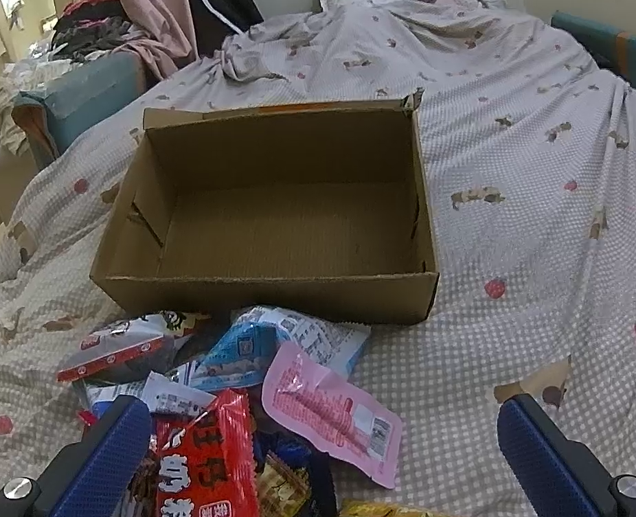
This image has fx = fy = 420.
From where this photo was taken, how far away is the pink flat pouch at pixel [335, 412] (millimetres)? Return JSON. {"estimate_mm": 251}
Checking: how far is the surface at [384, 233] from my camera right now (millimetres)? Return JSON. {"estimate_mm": 427}
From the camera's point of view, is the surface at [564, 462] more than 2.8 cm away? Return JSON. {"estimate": true}
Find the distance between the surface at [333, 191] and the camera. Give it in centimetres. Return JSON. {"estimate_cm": 47}
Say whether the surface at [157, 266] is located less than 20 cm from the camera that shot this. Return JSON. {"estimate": false}
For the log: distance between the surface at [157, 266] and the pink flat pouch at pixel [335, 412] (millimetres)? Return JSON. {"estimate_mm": 276}
